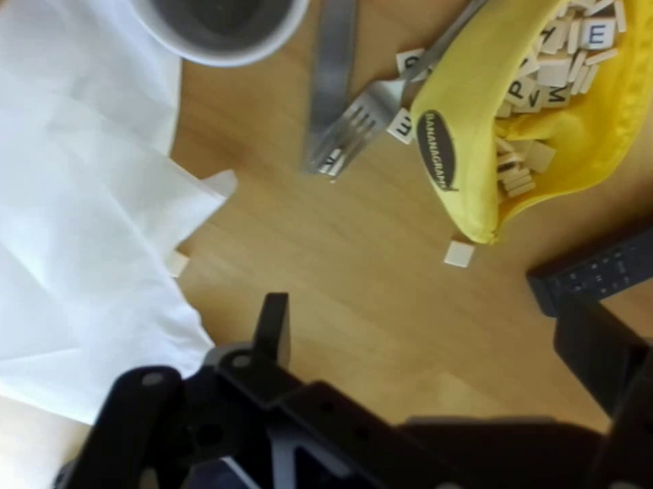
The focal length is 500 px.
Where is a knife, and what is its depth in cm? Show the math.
Pixel: (337, 36)
Endpoints: (312, 83), (348, 88)
Span in pixels = sqrt((348 - 312)^2 + (88 - 83)^2) = 36 px
Actual span: about 2.4 cm
Distance = focal length * actual span / span in pixels = 500 * 2.4 / 36 = 33.3 cm
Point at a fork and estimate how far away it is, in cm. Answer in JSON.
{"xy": [366, 117], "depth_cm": 33.1}
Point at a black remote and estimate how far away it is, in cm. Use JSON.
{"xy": [630, 257], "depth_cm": 37.3}
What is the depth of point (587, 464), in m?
0.085
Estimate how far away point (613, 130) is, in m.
0.316
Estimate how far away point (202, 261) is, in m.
0.366
